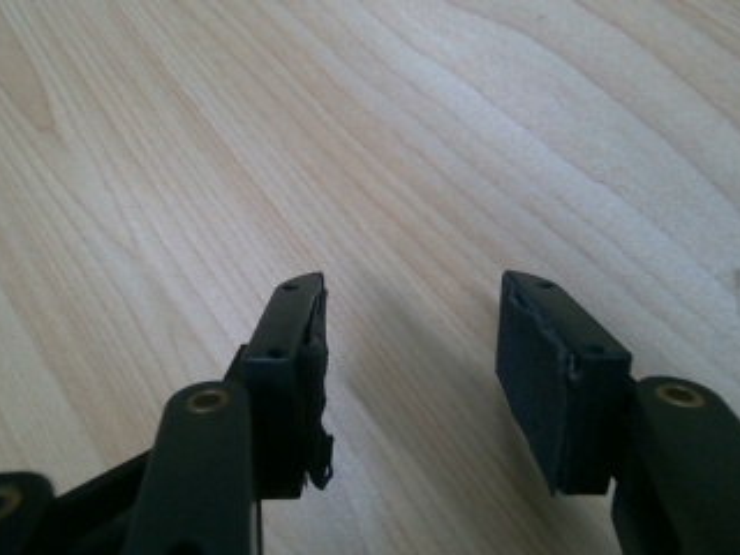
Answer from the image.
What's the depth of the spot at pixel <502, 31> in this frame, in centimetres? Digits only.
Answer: 13
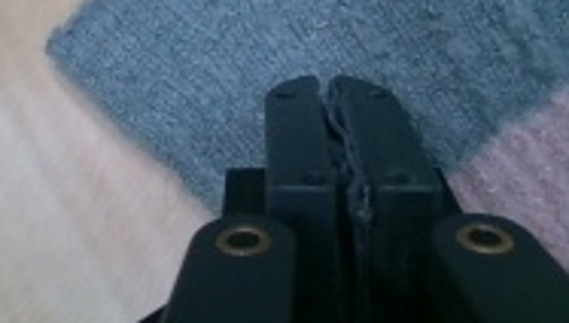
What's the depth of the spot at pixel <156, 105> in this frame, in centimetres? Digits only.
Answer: 12
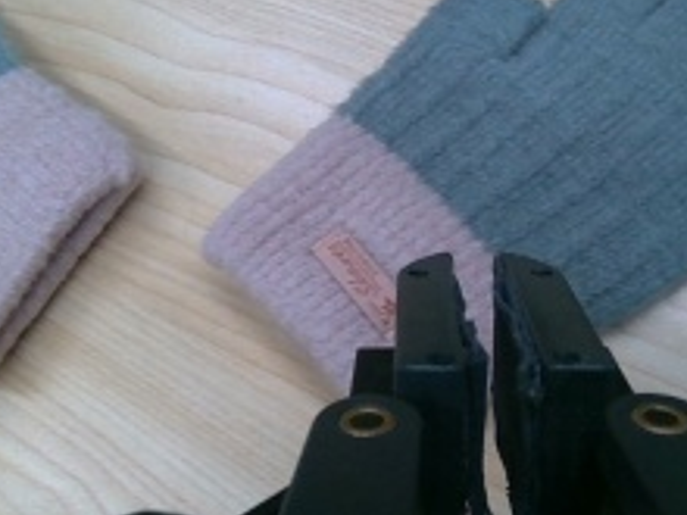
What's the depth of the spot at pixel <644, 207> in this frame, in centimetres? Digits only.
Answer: 17
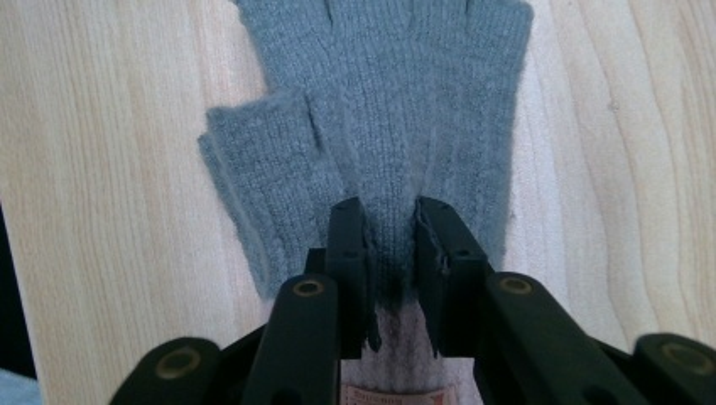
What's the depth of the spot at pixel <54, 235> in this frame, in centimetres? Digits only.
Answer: 14
